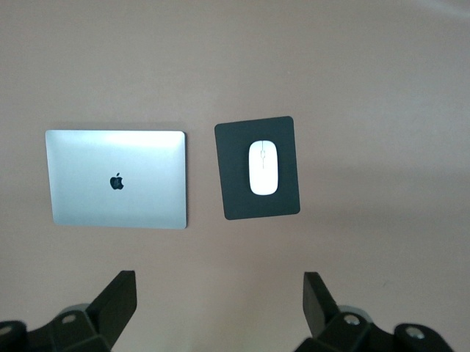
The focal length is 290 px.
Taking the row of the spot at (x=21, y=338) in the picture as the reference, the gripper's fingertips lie above it.
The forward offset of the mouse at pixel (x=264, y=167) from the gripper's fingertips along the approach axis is 423 mm.
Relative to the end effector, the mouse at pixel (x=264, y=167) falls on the right.
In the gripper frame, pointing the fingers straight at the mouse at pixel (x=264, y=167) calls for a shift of 64 mm to the right and 49 mm up.
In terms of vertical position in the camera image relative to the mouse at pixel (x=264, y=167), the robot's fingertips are further down.
